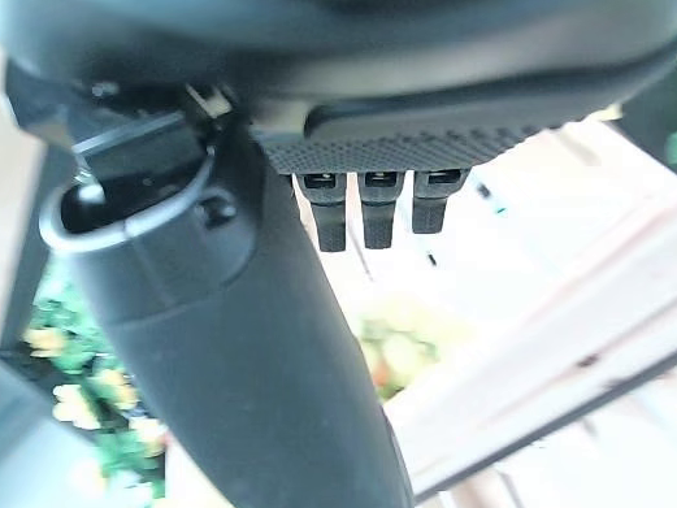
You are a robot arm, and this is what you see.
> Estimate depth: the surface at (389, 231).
Relative to the camera, the surface at (389, 231) sits at a depth of 15.7 cm.
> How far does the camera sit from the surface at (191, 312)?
The depth of the surface at (191, 312) is 5.4 cm.
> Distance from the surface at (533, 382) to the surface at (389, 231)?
Going straight from the surface at (389, 231) to the surface at (533, 382) covers 8.5 cm.
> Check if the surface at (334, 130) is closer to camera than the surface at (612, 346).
Yes.
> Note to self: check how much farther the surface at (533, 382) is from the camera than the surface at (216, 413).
The range offset of the surface at (533, 382) beyond the surface at (216, 413) is 9.3 cm.
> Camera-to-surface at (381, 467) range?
The distance between the lens and the surface at (381, 467) is 8.3 cm.
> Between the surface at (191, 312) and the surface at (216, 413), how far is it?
Between the surface at (216, 413) and the surface at (191, 312), the distance is 2.1 cm.
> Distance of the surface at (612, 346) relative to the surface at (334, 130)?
A string stretched from the surface at (334, 130) to the surface at (612, 346) would measure 13.7 cm.
